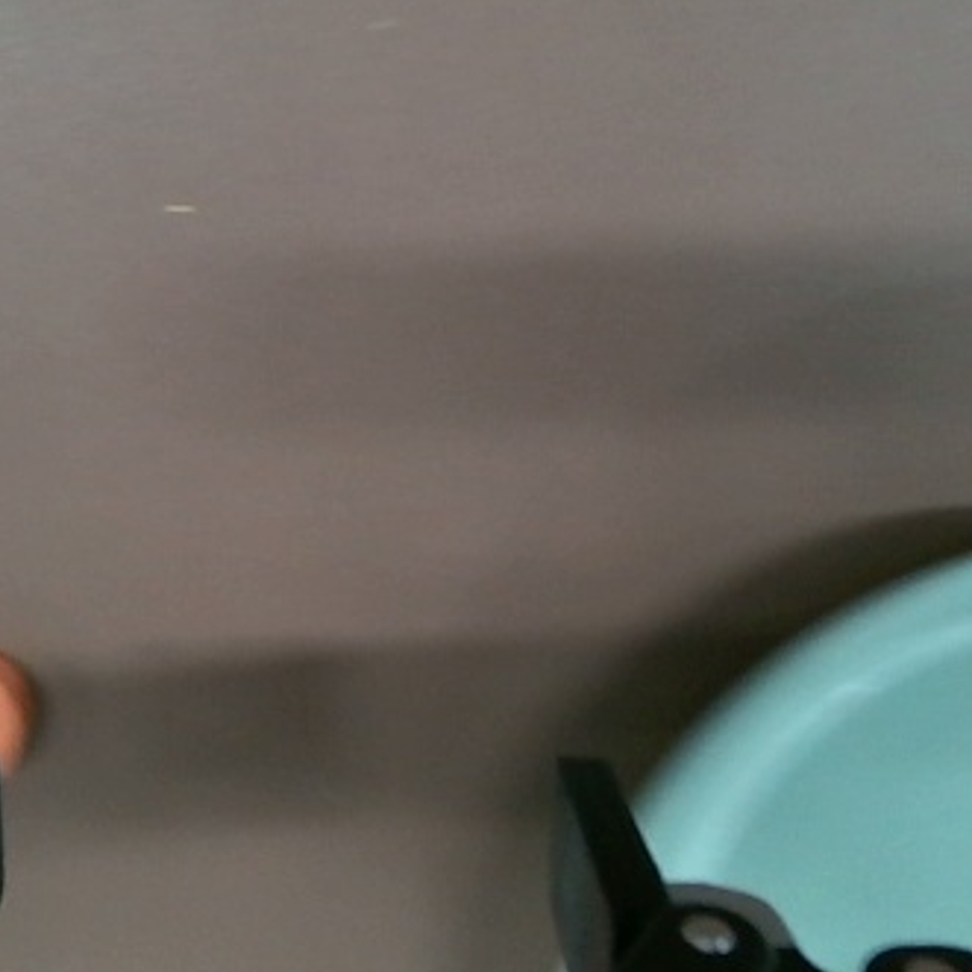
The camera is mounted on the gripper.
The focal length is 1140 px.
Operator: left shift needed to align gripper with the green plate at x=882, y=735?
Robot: Nope.
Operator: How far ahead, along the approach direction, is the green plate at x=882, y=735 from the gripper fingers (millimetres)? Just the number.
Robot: 38
